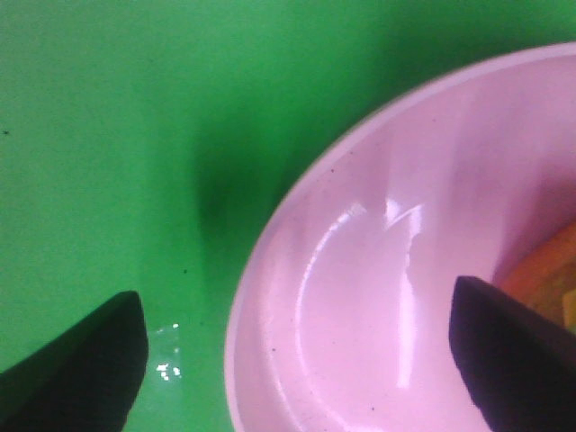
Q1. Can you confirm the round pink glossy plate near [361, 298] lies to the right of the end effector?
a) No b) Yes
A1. b

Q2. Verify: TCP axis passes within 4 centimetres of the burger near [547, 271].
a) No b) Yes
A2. a

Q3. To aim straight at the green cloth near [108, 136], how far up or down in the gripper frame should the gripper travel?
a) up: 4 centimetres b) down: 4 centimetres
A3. a

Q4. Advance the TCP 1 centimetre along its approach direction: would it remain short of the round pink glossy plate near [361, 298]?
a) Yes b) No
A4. a

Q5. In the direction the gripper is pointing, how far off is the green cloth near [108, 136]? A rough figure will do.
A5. 3 centimetres

